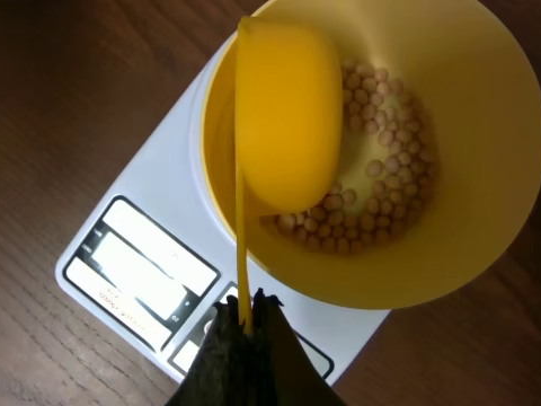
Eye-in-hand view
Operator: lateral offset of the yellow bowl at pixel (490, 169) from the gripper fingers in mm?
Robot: 96 to the right
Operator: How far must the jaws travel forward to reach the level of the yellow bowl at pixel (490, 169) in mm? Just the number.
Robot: 59
